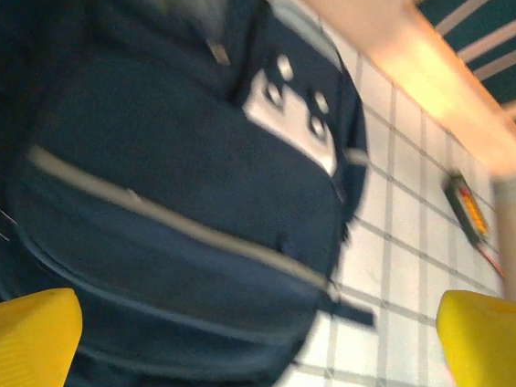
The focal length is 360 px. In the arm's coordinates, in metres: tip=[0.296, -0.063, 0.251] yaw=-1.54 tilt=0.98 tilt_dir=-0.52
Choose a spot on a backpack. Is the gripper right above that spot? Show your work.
Backpack: at (172, 165)
Going straight down, the gripper lands at: (98, 304)
Error right in the image ≈ 0.036 m
Error up in the image ≈ 0.090 m
Image right, in the arm's axes = (cos(yaw), sin(yaw)) = (cos(-1.54), sin(-1.54)) = (0.031, -1.000)
Image up, in the arm's axes = (-sin(yaw), cos(yaw)) = (1.000, 0.031)
Move = error right × image right + error up × image up = 0.036 × (0.031, -1.000) + 0.090 × (1.000, 0.031) = (0.091, -0.033) m
Target = tip + move = (0.296, -0.063) + (0.091, -0.033) = (0.387, -0.096) m
Distance to move = √(0.091² + (-0.033)²) = 0.097 m
Lined up (within 0.02 m)? 0.097 ≥ 0.02, so no
